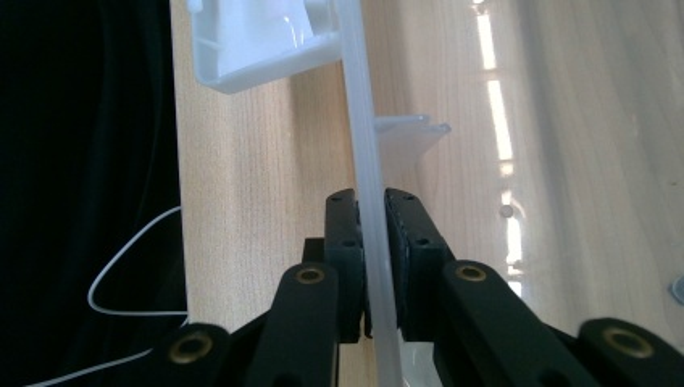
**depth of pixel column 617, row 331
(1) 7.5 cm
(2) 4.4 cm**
2

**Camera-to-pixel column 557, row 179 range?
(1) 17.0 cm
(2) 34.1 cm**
1

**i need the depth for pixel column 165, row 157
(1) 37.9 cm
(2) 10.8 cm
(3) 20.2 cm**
3

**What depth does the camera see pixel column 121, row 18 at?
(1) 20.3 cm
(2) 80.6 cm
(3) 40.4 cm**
1

